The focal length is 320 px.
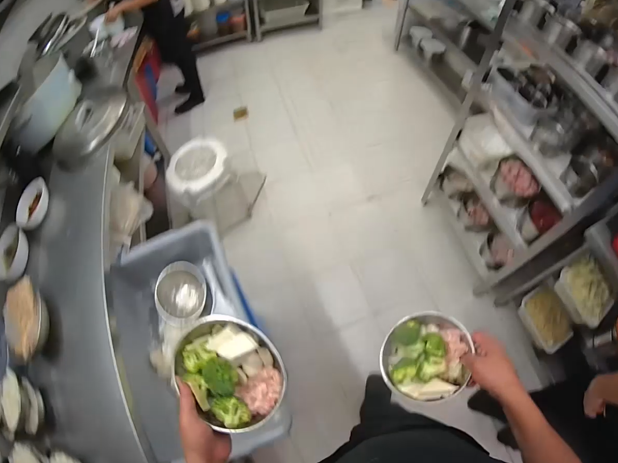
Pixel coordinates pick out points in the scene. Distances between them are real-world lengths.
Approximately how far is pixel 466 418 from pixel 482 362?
0.824m

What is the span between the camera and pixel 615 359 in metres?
0.689

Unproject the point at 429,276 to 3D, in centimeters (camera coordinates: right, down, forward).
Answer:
(58.7, 22.9, 148.0)

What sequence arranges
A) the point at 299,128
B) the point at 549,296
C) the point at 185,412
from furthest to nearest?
1. the point at 299,128
2. the point at 549,296
3. the point at 185,412

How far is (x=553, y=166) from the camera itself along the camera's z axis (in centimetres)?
75.8

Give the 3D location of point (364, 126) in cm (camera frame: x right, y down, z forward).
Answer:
(35.1, -69.6, 199.7)

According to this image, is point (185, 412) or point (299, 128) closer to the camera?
point (185, 412)

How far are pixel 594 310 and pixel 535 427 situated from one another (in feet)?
2.611

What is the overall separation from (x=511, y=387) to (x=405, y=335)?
20.8 centimetres

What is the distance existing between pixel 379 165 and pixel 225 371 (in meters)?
1.616

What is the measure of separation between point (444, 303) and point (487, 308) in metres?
0.239

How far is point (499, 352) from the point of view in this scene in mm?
440

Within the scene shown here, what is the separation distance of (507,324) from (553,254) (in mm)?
853

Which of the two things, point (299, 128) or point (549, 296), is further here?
point (299, 128)

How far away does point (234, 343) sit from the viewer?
414 millimetres

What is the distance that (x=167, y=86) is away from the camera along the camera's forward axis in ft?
6.875

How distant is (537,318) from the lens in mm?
1126

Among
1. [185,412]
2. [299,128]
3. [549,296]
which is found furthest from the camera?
[299,128]

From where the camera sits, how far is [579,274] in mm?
822

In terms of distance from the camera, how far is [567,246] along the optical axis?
5.438ft

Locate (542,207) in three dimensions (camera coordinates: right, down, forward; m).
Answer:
(0.846, -0.088, 0.936)

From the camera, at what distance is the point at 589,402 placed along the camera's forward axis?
1.393 ft
